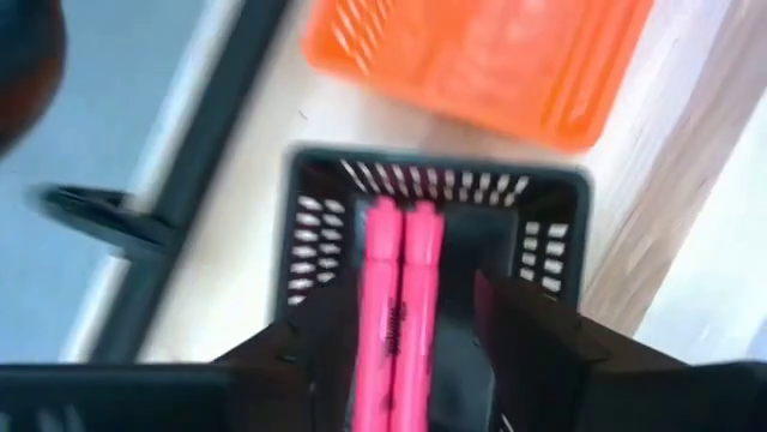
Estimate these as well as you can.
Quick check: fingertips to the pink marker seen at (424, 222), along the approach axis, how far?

68 mm ahead.

